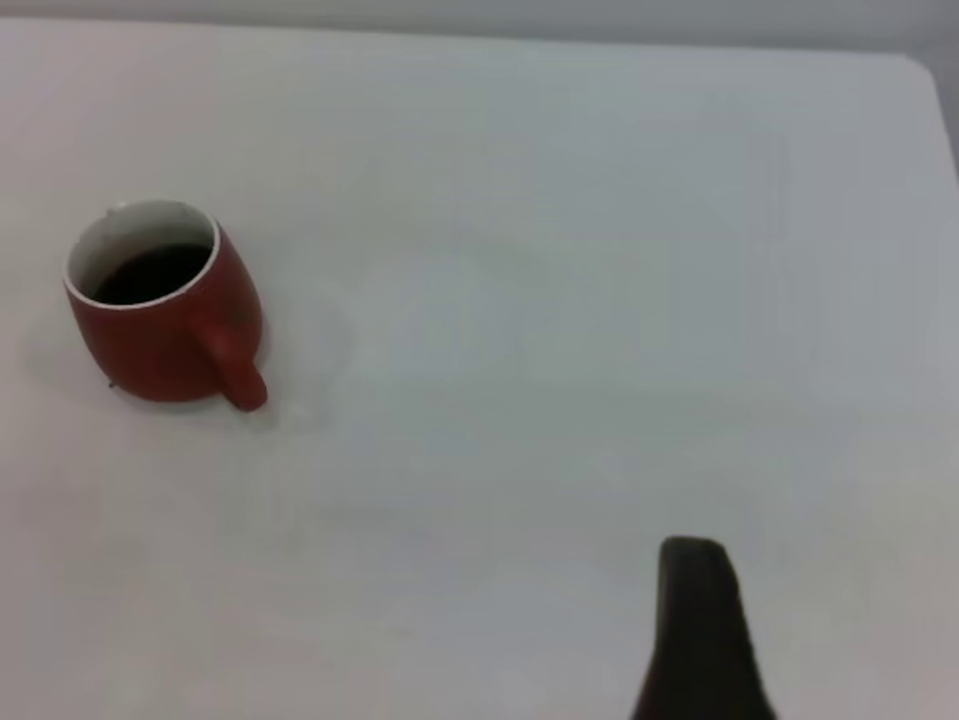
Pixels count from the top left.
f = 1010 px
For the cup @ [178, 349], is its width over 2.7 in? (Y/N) Y.
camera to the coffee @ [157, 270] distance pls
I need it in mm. Its depth is about 524 mm.
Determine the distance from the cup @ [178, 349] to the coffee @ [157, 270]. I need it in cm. roughly 4 cm
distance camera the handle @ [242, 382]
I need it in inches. The handle @ [242, 382] sits about 21 in away.
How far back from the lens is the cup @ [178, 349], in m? It's roughly 0.52 m from the lens.
